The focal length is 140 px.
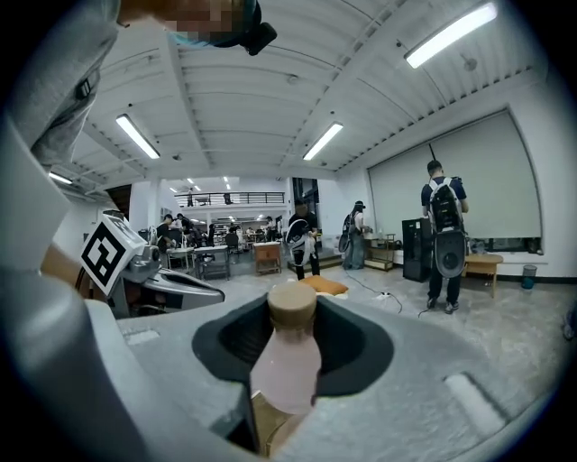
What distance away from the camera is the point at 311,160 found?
11.893 feet

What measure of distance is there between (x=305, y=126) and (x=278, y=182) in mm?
3539

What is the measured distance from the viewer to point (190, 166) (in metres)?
2.939

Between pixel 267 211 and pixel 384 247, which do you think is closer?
pixel 384 247

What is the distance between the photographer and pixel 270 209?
5.511 m

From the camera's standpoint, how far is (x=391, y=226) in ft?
9.813

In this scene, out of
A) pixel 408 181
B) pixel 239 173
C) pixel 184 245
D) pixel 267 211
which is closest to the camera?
pixel 408 181

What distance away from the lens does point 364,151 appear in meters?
3.102

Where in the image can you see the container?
(287,361)

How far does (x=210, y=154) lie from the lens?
2.718 meters

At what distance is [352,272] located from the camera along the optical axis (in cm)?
292.7

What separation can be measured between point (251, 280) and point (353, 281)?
7.409 feet

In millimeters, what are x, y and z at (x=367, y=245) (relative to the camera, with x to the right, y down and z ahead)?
(2011, 519, 3334)

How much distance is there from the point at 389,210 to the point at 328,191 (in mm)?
2537

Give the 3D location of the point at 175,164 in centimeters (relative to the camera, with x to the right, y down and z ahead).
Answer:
(-304.3, -160.9, 266.2)

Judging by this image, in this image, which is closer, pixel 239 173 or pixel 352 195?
pixel 239 173

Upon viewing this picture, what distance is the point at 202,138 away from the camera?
2.091m

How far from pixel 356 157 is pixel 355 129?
4.271 feet
